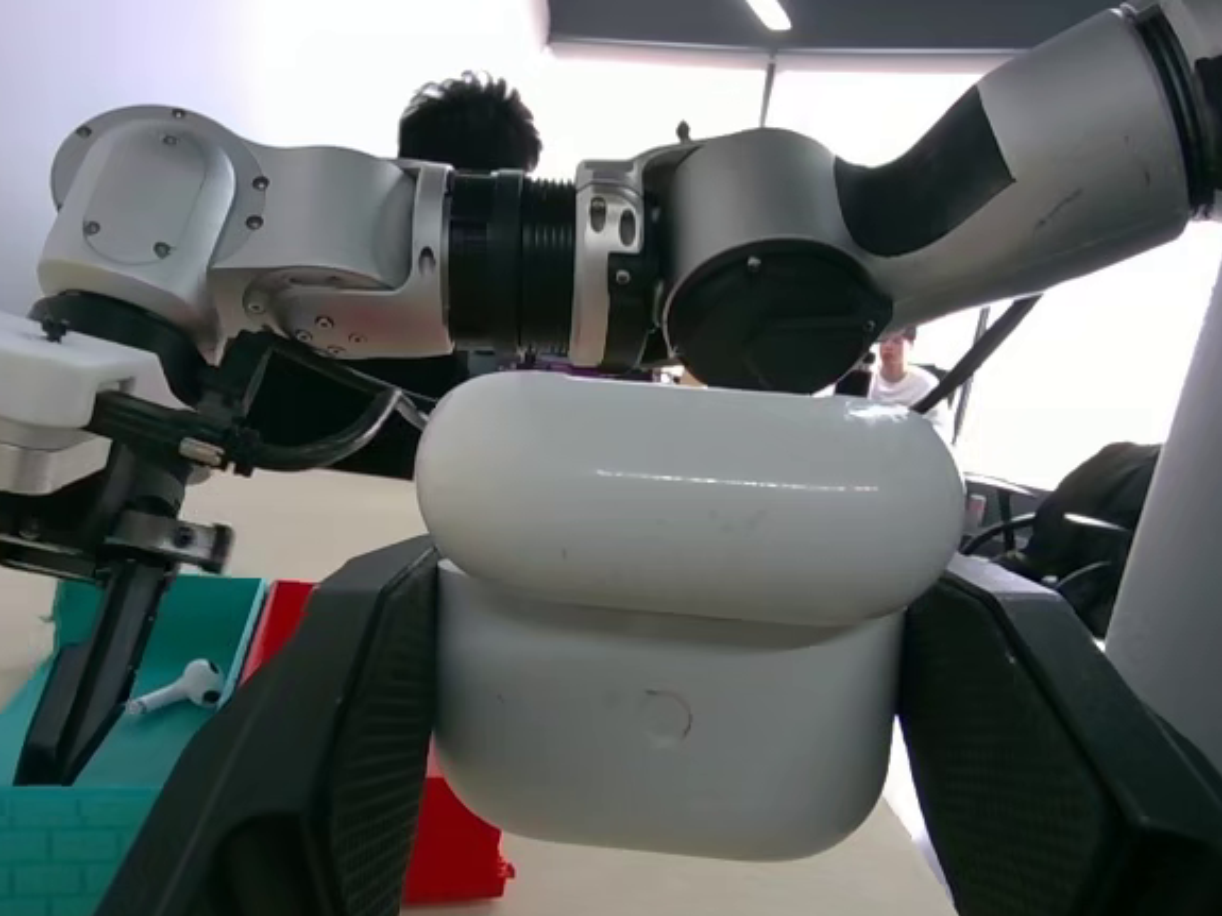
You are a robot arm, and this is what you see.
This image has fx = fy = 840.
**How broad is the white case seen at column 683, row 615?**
4.7 centimetres

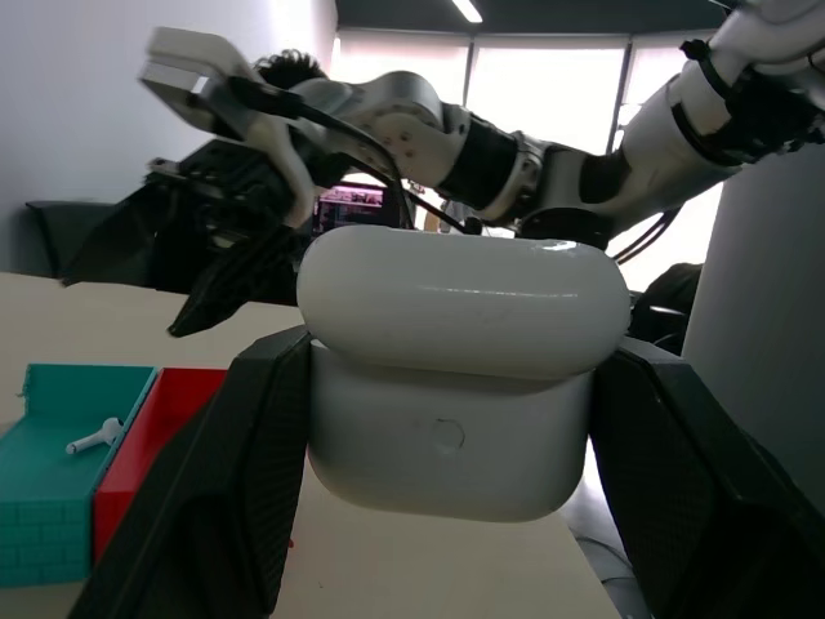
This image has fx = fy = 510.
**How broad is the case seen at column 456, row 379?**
4.8 centimetres

